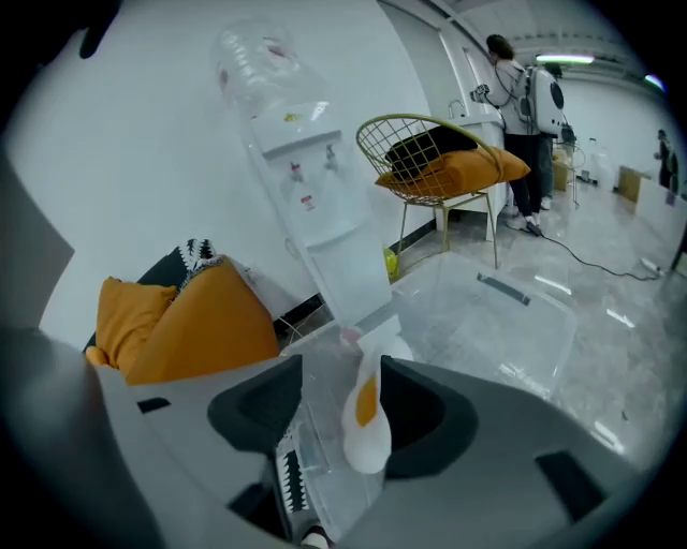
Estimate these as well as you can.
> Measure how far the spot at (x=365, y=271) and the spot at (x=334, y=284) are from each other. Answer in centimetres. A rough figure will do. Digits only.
13
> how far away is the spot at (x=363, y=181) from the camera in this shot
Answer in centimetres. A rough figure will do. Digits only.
47
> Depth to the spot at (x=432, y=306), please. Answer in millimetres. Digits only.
425
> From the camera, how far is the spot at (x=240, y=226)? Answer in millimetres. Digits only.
576
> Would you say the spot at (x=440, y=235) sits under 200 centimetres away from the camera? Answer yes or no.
Yes
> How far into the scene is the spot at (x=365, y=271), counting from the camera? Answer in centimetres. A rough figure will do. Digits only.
61
